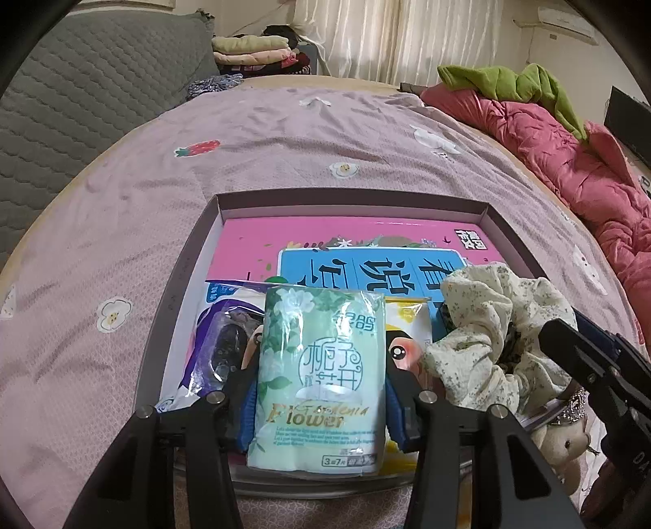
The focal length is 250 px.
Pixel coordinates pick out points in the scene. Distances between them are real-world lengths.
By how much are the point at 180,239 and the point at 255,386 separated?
0.183 m

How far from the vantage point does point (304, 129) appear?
0.369m

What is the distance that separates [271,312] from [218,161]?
29.8 centimetres

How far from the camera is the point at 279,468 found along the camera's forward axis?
6.9 cm

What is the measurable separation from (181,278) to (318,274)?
0.102m

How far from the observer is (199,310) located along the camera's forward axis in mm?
141

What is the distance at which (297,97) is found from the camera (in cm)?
53.3

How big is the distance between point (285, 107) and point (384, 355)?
571 millimetres

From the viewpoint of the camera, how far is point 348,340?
0.314 ft

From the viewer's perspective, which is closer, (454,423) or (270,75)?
(454,423)

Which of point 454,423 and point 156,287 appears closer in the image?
point 454,423

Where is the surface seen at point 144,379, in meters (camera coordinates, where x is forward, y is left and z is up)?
(0.099, 0.093, -0.050)

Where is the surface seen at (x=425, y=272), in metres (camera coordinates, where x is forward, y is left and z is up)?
(0.196, -0.085, 0.010)

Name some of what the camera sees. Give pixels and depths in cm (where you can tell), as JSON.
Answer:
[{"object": "purple tray", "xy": [350, 200], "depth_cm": 23.4}, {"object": "yellow packet", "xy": [407, 338], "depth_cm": 13.6}, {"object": "purple wipes pack", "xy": [220, 346], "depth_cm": 11.7}, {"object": "green tissue pack", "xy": [322, 379], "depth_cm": 8.6}, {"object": "pink quilt", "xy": [570, 163]}]

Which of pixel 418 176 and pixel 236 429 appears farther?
pixel 418 176

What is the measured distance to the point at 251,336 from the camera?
5.12 inches

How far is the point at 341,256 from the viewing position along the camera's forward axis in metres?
0.204

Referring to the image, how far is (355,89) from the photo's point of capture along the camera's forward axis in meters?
0.795
